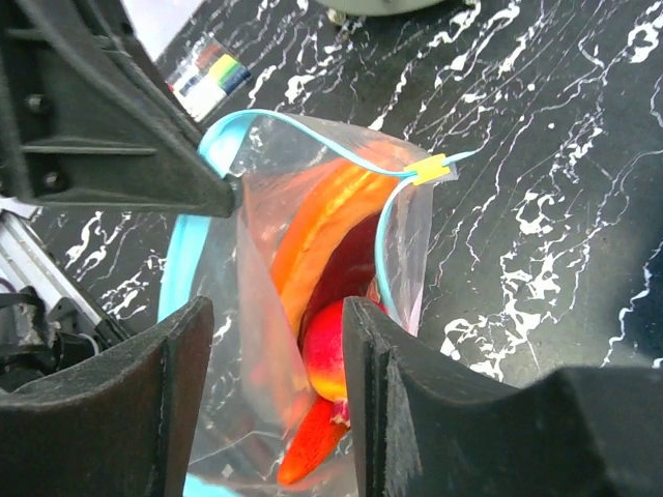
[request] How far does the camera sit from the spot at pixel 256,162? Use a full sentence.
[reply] Measured from the camera, the spot at pixel 256,162 is 0.181 m away.
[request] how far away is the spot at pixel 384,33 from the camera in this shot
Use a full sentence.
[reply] The spot at pixel 384,33 sits 0.531 m from the camera.
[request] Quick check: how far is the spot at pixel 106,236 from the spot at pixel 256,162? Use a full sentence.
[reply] The segment joining the spot at pixel 106,236 and the spot at pixel 256,162 has a length of 0.461 m.
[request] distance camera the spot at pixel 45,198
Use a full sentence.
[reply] The depth at the spot at pixel 45,198 is 0.170 m.
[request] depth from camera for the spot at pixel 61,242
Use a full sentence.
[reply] Along the camera's viewing axis, the spot at pixel 61,242 is 0.584 m out.
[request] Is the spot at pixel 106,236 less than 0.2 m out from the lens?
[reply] no
